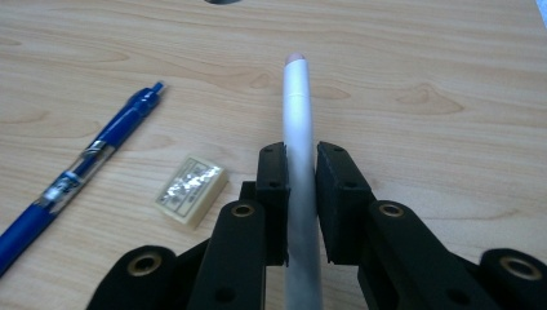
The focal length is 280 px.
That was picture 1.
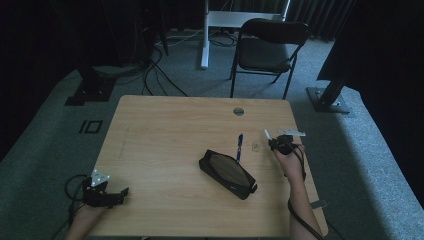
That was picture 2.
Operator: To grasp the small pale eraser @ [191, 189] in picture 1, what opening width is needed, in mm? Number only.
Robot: 24
